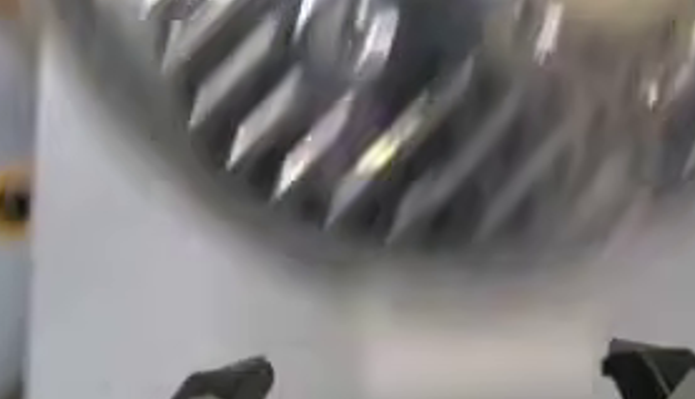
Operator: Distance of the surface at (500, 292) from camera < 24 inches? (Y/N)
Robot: Y
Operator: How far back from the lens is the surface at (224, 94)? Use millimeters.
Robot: 341 millimeters
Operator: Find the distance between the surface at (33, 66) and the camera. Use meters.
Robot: 1.050 meters
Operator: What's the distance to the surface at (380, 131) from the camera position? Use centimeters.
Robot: 33.9 centimeters
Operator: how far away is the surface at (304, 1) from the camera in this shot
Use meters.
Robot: 0.348 meters
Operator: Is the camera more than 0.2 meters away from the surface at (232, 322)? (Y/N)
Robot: Y
